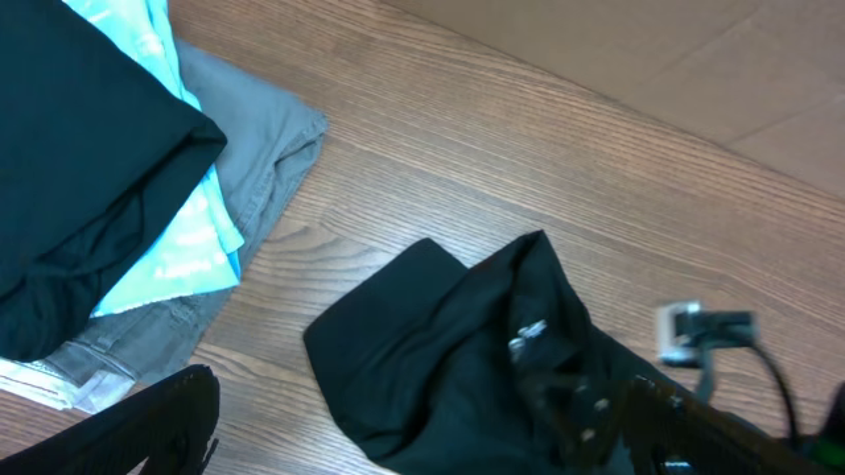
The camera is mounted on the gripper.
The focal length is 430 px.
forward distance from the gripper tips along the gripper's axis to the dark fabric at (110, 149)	6.9 inches
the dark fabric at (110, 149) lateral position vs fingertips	left: 7.3 inches
